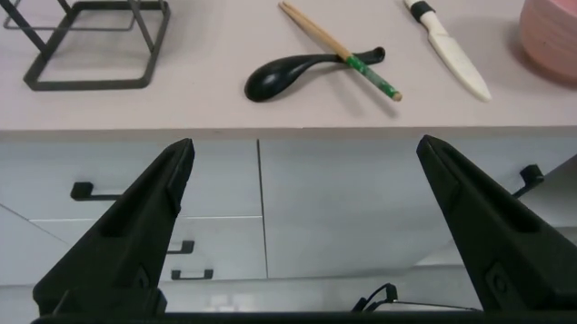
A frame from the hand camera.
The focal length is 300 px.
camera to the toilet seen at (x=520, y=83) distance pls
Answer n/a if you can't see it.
n/a
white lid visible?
No.
Does the camera see the spot at pixel (x=563, y=51) from a shorter distance than the spot at pixel (x=211, y=298)?
Yes.
Compared with the spot at pixel (x=525, y=22), is the spot at pixel (x=240, y=119) closer to the camera?
Yes.
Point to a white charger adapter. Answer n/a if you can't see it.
n/a
Need depth of the drawer fronts seen at (x=95, y=209) from the camera. Answer n/a if you can't see it.
0.439 m.
